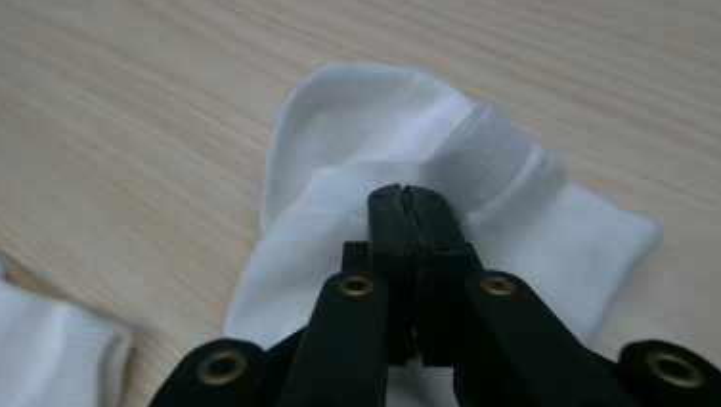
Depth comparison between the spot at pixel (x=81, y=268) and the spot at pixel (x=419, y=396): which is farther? spot at pixel (x=81, y=268)
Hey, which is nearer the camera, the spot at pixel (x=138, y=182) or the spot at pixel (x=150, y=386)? spot at pixel (x=150, y=386)
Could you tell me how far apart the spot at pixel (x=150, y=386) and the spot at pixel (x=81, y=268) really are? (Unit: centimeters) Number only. 4.3
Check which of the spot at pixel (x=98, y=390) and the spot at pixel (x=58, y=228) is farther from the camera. spot at pixel (x=58, y=228)
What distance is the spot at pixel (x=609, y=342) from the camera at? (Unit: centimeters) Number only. 8.9
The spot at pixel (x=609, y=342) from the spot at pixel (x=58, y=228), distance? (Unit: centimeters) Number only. 15.5
